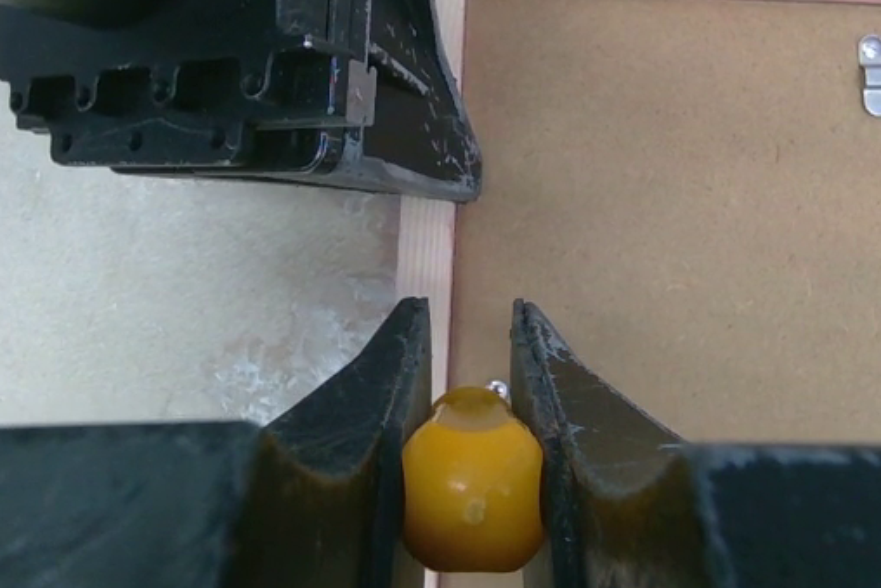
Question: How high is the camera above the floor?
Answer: about 211 mm

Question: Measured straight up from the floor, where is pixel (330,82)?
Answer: about 104 mm

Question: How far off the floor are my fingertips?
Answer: about 61 mm

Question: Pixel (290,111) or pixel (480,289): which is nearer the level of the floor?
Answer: pixel (480,289)

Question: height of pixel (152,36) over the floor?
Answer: about 96 mm

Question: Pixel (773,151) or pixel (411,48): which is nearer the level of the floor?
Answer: pixel (773,151)

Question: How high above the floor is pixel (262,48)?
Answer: about 106 mm

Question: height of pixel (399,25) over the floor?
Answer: about 51 mm

